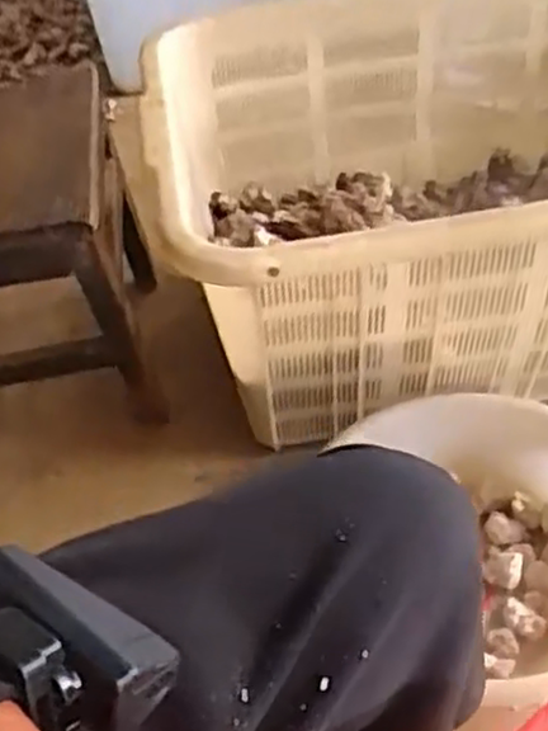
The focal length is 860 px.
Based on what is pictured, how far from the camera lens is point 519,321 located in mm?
820

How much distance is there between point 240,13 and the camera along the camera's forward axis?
39.70 inches

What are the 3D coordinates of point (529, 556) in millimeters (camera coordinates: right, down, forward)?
(240, 182, 791)

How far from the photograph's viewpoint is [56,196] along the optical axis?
31.98 inches

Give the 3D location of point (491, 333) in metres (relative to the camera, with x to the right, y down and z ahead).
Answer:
(0.204, -0.024, 0.828)

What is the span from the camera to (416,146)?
109.8 centimetres

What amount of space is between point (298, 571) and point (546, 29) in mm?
930

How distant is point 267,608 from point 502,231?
1.552 feet

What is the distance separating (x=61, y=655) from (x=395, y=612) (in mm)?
150

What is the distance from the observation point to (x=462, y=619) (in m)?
0.37

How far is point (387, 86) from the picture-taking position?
106.5 cm

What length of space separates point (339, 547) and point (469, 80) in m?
0.96

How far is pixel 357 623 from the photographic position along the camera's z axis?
13.30 inches

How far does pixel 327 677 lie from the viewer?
0.34 metres

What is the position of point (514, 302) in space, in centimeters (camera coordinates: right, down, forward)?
(21.6, -5.0, 80.0)

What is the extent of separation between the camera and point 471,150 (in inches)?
43.75
